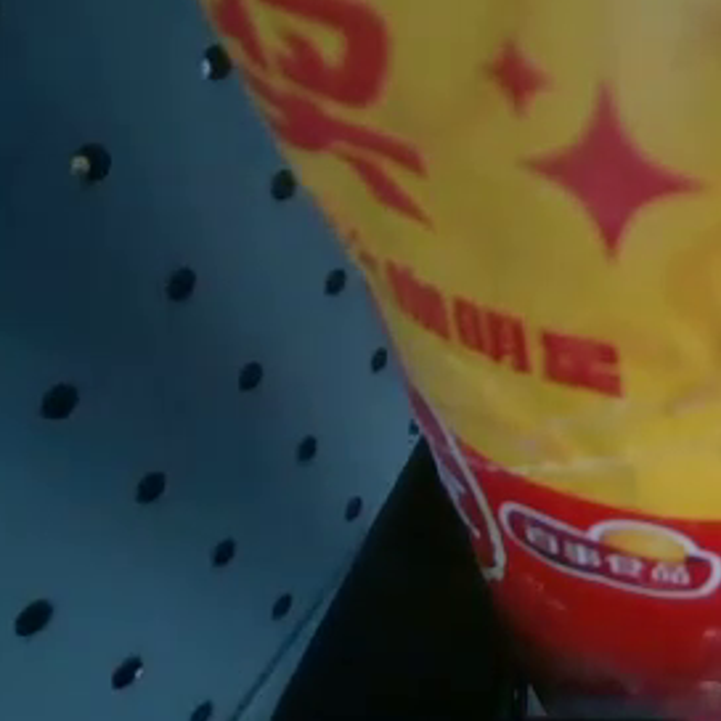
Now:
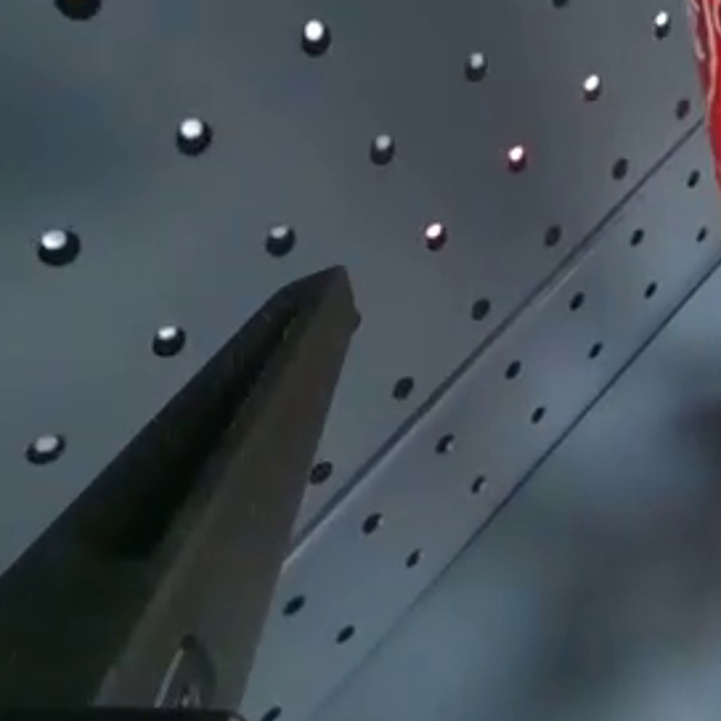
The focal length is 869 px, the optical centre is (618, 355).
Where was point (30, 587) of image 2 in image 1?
on the gripper
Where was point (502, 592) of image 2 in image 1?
out of view
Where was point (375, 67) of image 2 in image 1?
[133, 411]
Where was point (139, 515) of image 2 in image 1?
on the gripper
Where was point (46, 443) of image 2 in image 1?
out of view
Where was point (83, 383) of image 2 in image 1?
out of view
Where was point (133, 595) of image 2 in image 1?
on the gripper
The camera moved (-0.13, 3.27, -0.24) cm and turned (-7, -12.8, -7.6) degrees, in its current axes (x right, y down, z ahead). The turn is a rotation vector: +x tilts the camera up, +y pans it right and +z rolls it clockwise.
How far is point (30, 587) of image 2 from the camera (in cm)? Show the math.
Match in image 1: it moves with the camera, so can't triangulate
Estimated depth ≈ 7.5 cm
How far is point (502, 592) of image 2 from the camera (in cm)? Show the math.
Match in image 1: out of view, so can't triangulate
Estimated depth ≈ 21.9 cm
